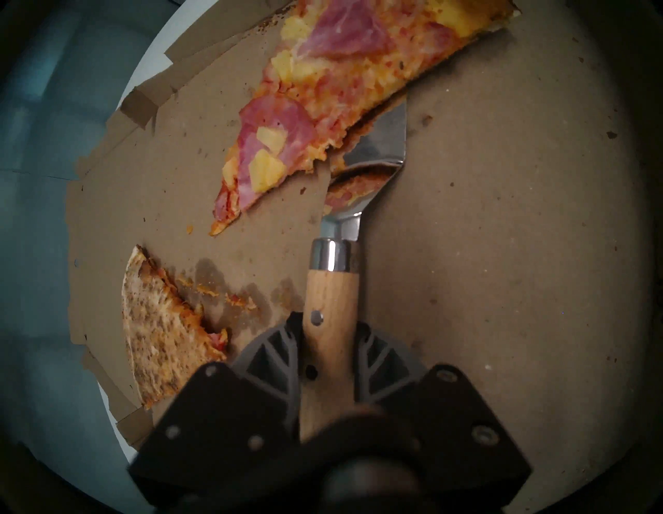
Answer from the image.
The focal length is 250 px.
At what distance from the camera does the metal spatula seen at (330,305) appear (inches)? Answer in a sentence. The camera is separated from the metal spatula seen at (330,305) by 4.1 inches.
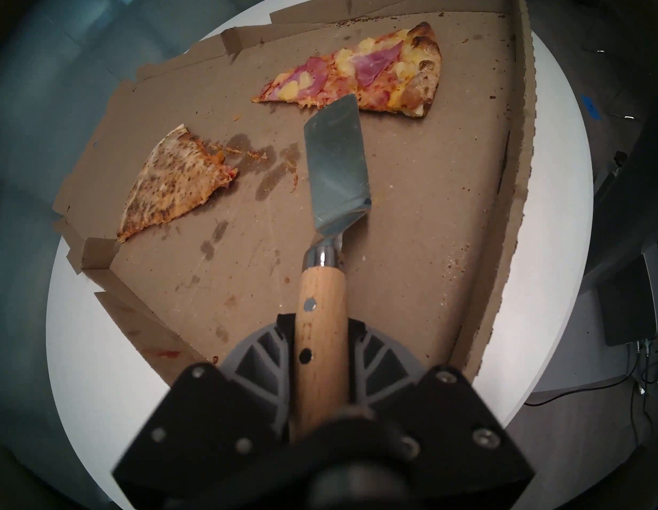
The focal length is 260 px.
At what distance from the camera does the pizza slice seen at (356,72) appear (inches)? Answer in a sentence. The camera is separated from the pizza slice seen at (356,72) by 8.7 inches.
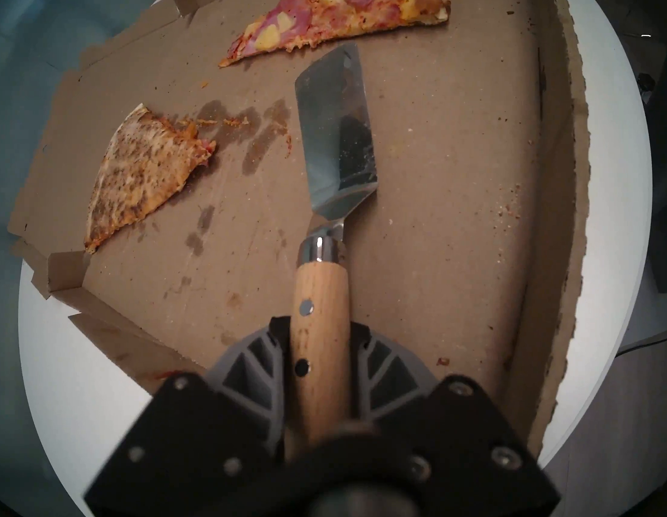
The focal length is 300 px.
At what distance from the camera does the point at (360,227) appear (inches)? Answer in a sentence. The camera is separated from the point at (360,227) by 6.4 inches.
